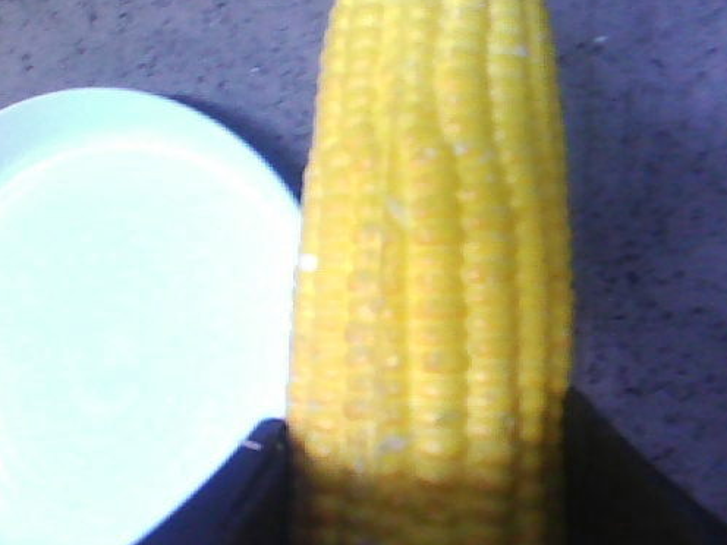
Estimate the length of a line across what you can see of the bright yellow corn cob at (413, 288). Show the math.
True size ~ 4.2 cm
Edge pixels: (297, 290), (568, 286)
Size in pixels = sqrt((568 - 297)**2 + (290 - 286)**2) = 271 px
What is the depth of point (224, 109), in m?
0.241
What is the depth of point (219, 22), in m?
0.247
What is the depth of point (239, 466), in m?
0.095
